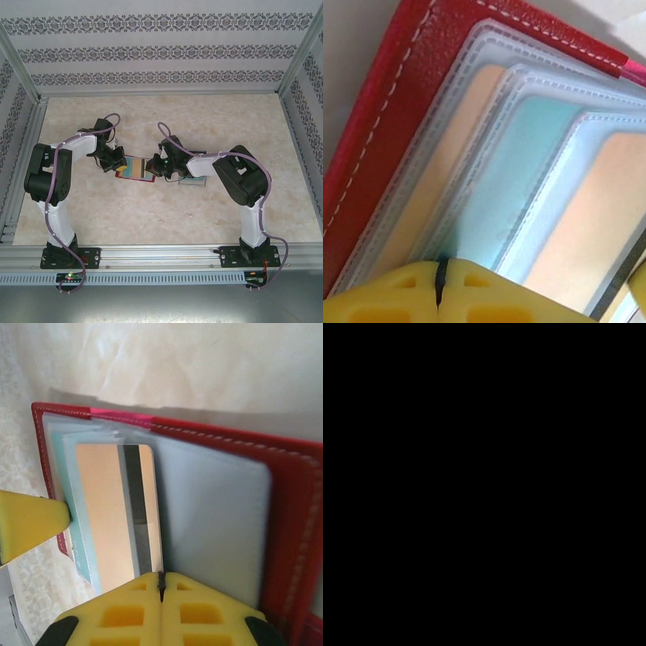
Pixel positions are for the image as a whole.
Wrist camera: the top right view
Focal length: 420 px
<question>Depth estimate for the teal card at (528, 167), please. (Unit: millimetres) A rough figure will do. Format: JSON</question>
<answer>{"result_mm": 93}</answer>
<question>What's the depth to the red cover at (388, 124) (millimetres)? A rough figure will do. Format: JSON</question>
<answer>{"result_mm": 73}</answer>
<question>What depth would a depth sensor at the camera report for pixel (328, 113) (millimetres)? A rough figure will do. Format: JSON</question>
<answer>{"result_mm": 71}</answer>
<question>Let me know the depth of pixel (459, 217). (Unit: millimetres) A rough figure will do. Format: JSON</question>
<answer>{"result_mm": 91}</answer>
